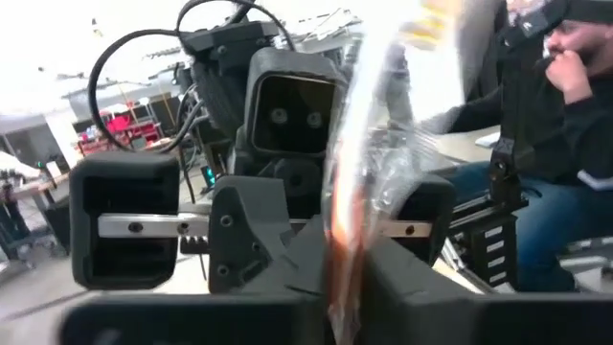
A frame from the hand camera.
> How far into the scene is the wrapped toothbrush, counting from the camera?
3.4 inches.
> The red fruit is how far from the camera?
I can't tell, because I don't see any red fruit.
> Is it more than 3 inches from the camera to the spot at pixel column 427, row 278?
No.
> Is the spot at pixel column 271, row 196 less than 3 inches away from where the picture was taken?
No.
